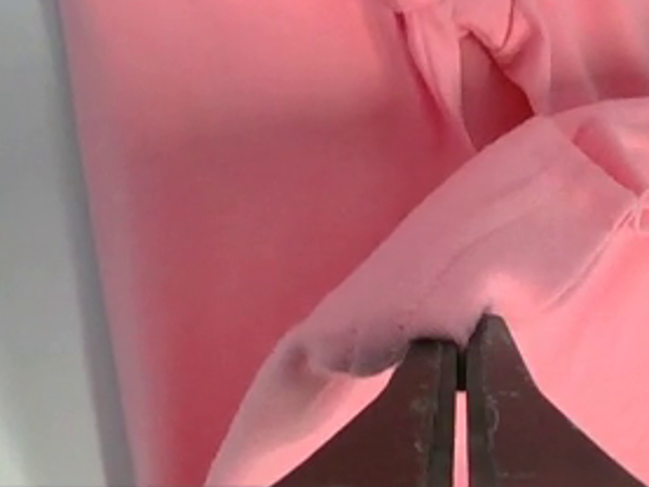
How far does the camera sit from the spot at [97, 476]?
21.0 cm.
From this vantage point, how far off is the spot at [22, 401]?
19.8 cm.
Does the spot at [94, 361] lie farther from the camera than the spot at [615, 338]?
Nope.
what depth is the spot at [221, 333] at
21.1 cm.
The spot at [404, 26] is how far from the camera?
22.0 cm.
